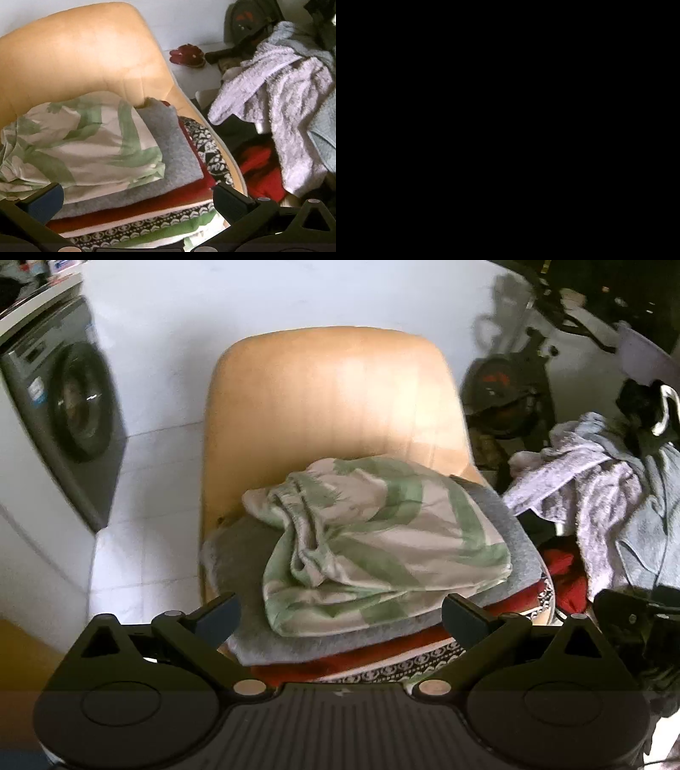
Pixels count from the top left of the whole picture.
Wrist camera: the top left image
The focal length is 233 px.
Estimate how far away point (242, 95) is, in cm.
49.8
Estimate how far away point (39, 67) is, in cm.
49.1
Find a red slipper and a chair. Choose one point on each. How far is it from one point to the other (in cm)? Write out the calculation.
Red slipper: at (185, 54), depth ~ 162.9 cm
Chair: at (74, 49), depth ~ 49.9 cm
Gap across the image ~ 62.9 cm
Depth gap = 162.9 - 49.9 = 113.0 cm
Distance = sqrt(gap across the image**2 + depth gap**2) = sqrt(62.9**2 + 113.0**2) = 129.3 cm
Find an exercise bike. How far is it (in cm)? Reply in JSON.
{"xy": [257, 12], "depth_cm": 120.6}
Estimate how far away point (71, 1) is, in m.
1.28
